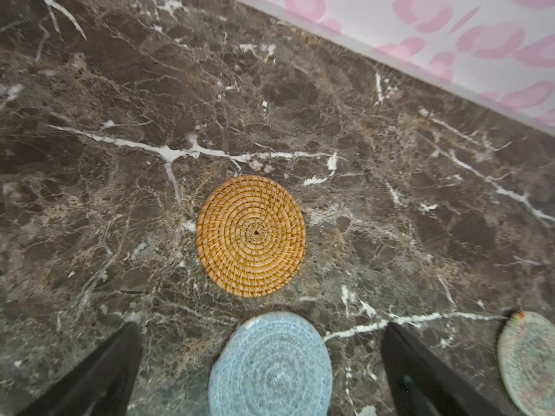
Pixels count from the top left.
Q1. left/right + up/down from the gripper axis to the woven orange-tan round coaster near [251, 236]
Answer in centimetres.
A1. left 0.5, down 4.9

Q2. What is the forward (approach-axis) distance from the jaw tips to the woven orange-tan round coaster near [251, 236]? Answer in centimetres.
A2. 13.0

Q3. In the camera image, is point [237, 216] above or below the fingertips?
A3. above

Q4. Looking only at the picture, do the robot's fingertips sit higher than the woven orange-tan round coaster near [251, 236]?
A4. no

